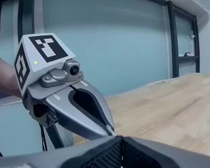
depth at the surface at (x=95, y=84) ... 99.9 centimetres.
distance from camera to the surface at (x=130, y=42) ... 105.6 centimetres.
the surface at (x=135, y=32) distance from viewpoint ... 105.8 centimetres.
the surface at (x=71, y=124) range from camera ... 13.0 centimetres.
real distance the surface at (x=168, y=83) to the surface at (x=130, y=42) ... 60.6 centimetres.
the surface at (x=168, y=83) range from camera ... 71.9 centimetres.
